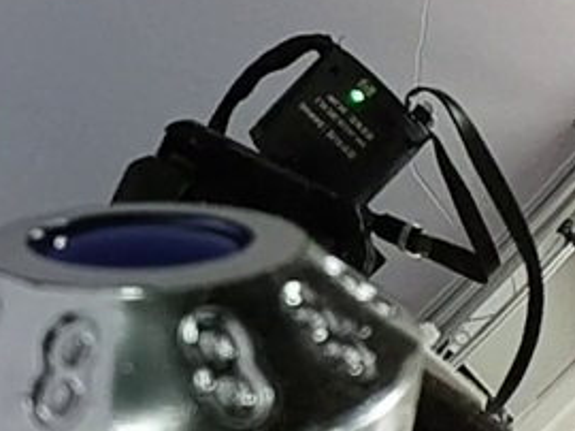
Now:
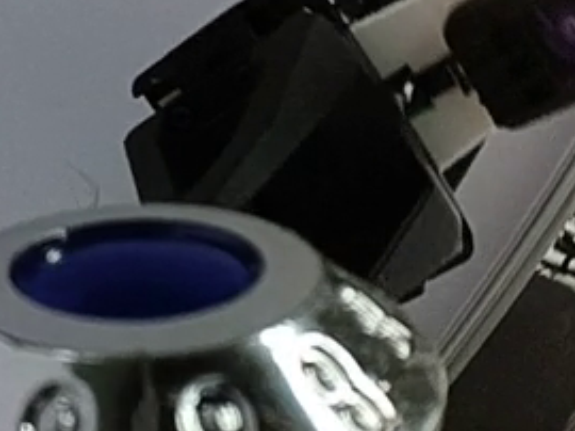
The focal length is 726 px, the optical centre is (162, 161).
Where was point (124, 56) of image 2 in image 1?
[48, 86]
